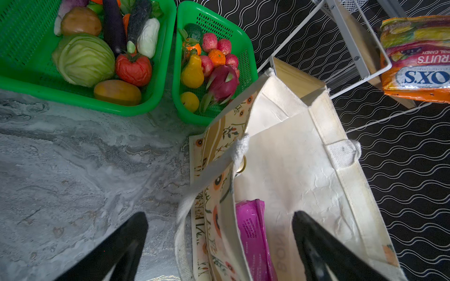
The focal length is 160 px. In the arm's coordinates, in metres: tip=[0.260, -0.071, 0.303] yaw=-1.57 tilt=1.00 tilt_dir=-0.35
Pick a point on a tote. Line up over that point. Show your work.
Tote: pixel (292, 170)
Spot straight below the gripper: (151, 215)
Gap right in the picture ≈ 0.206 m
Gap up in the picture ≈ 0.070 m
Picture right, in the arm's axes = (cos(yaw), sin(yaw)) = (cos(-1.57), sin(-1.57)) = (0.001, -1.000)
Picture up, in the arm's axes = (-sin(yaw), cos(yaw)) = (1.000, 0.001)
Move = gap right · picture right + gap up · picture up = 0.206 · (0.001, -1.000) + 0.070 · (1.000, 0.001) = (0.070, -0.206) m
Goal = tip + move = (0.260, -0.071) + (0.070, -0.206) = (0.330, -0.277) m
Length of the move = √(0.070² + (-0.206)²) = 0.218 m
Lined up before moving (within 0.02 m)? 0.218 ≥ 0.02, so no
